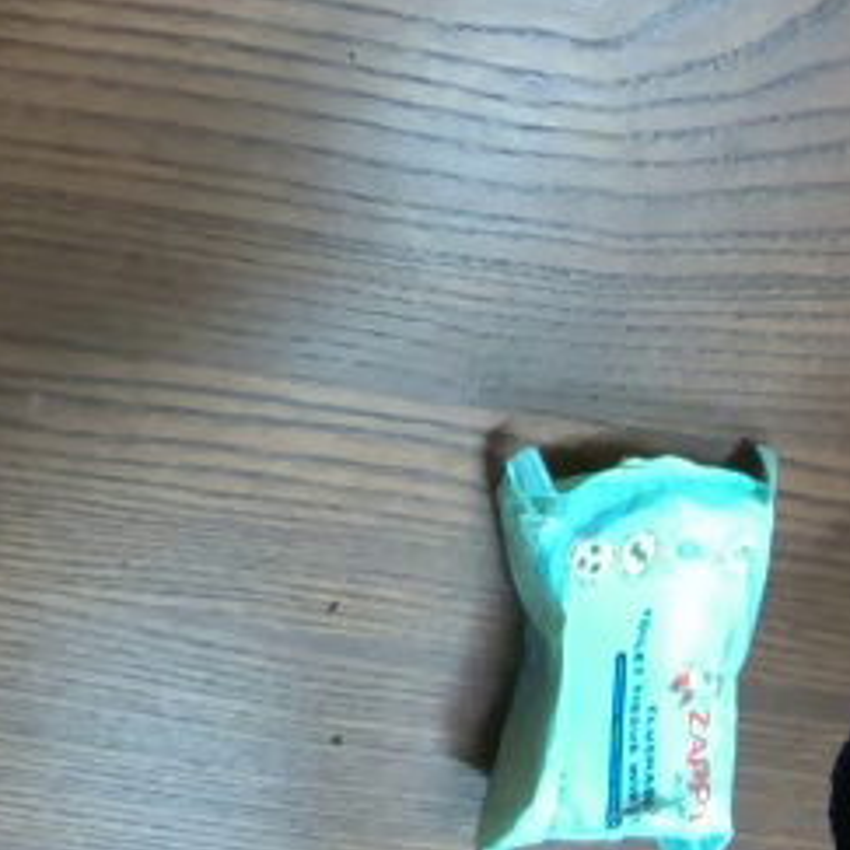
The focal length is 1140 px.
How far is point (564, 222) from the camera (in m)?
0.29
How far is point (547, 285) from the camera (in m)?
0.29
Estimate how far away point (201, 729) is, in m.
0.32
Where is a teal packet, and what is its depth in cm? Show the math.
Location: (634, 540)
Edges: (618, 837), (638, 459)
Size in pixels = √((638 - 618)² + (837 - 459)²) = 379 px
Actual size ≈ 10.1 cm
Depth = focal length · actual size / size in pixels = 1140 · 10.1 / 379 = 30.4 cm
